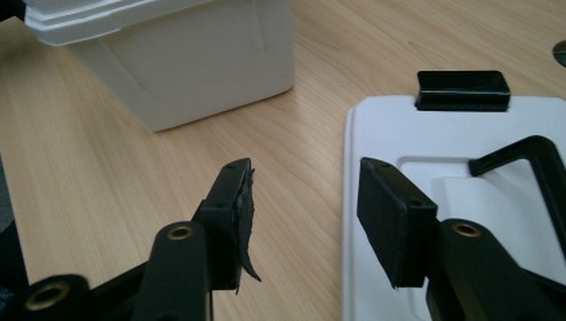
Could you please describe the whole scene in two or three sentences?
Two black gripper fingers reach in from the bottom of the view, above a table with a light wood-grain surface. A pale plastic container stands at the upper left, and a white lid-like piece with black fittings lies on the right.
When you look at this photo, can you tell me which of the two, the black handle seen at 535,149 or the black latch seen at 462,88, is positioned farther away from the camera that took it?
the black latch
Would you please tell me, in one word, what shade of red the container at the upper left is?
White
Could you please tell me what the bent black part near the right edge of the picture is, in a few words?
A black handle
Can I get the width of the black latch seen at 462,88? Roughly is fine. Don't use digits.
three centimetres
